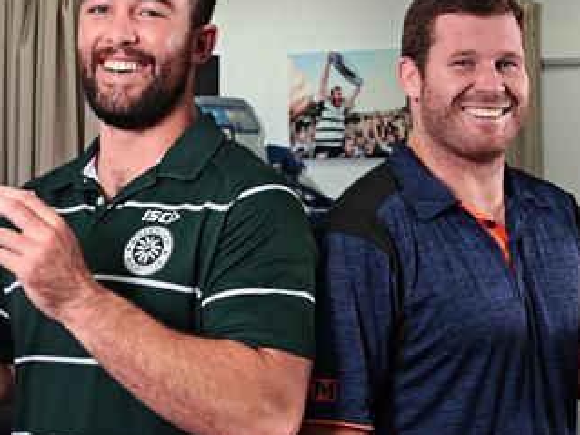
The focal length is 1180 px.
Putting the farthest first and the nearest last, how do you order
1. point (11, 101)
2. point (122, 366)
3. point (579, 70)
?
point (579, 70), point (11, 101), point (122, 366)

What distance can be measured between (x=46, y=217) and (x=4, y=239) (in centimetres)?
5

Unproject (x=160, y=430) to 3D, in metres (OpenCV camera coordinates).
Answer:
(-0.15, 0.25, 1.42)

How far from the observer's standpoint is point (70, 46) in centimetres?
438

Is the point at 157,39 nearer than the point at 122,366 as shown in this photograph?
No

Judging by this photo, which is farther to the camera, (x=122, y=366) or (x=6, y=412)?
(x=6, y=412)

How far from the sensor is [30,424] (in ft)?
5.01

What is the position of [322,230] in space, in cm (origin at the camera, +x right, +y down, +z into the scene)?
(5, 2, 163)

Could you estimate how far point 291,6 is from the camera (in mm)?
6614

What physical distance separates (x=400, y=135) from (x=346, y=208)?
477cm

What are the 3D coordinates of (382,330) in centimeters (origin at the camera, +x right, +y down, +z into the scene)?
(12, 15, 156)

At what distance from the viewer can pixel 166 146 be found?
1559 millimetres

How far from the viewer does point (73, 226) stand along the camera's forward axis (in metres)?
1.57

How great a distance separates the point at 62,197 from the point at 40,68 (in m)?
2.93

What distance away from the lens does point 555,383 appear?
1.65 metres

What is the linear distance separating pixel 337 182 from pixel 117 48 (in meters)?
5.16

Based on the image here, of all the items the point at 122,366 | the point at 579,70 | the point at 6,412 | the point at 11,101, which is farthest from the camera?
the point at 579,70

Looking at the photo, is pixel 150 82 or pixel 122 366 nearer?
pixel 122 366

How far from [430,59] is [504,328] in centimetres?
40

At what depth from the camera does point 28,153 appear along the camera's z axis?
14.7 ft

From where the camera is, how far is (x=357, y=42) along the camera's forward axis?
21.2 feet

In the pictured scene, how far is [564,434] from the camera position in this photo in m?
1.67

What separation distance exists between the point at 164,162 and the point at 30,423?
0.38m
